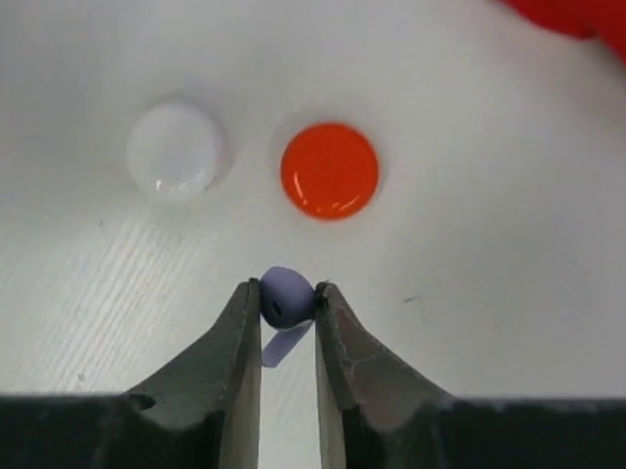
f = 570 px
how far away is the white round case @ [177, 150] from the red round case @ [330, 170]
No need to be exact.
Roughly 75mm.
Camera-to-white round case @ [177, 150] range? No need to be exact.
274mm.
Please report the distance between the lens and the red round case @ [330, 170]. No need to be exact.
Looks like 275mm.
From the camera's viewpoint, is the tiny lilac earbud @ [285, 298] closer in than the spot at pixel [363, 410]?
No
